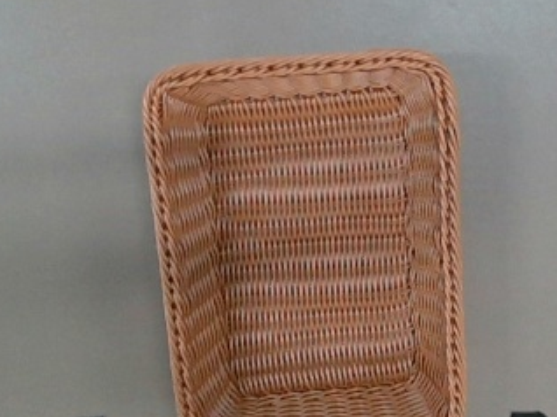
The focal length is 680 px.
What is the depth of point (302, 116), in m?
0.58
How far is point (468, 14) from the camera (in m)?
0.57
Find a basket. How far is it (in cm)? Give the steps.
Position in the image: (303, 172)
Edges: (162, 268), (459, 247)
Size in the image = √((459 − 162)² + (268 − 247)²) = 298 px
Actual size ≈ 24.0 cm
Distance = focal length × actual size / size in the image = 680 × 24.0 / 298 = 54.8 cm
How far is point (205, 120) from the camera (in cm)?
58.1
